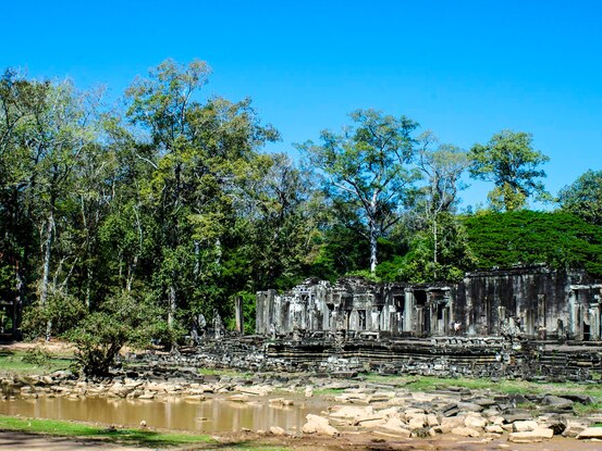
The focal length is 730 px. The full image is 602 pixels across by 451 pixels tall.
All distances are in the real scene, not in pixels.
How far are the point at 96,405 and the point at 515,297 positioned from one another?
26.4 metres

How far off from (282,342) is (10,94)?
20.7m

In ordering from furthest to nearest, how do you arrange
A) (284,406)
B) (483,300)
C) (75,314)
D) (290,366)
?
(483,300)
(290,366)
(75,314)
(284,406)

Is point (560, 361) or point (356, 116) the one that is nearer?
point (560, 361)

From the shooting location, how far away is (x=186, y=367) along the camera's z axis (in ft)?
103

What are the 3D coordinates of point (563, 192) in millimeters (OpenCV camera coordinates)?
(24717, -3077, 69008)

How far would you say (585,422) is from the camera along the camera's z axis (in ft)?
53.0

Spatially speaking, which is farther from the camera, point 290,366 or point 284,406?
point 290,366

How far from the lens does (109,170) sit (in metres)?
50.6

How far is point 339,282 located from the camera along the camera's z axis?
48.7m

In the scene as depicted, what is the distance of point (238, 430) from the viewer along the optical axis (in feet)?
53.4

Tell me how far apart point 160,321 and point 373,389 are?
13.3 m

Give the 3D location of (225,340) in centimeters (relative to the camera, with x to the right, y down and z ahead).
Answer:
(-411, 631, 4010)

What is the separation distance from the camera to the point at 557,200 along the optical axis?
65.3 metres

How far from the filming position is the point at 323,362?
3250 centimetres

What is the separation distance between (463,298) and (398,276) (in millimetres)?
12288

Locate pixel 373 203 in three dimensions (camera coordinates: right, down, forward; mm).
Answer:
(5877, -1754, 59050)

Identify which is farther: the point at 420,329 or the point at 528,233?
the point at 528,233

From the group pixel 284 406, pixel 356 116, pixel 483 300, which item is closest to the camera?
pixel 284 406

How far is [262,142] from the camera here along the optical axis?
168 ft

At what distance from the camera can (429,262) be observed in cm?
5073

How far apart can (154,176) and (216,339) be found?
11171 mm

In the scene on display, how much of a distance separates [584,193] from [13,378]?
55.0 m
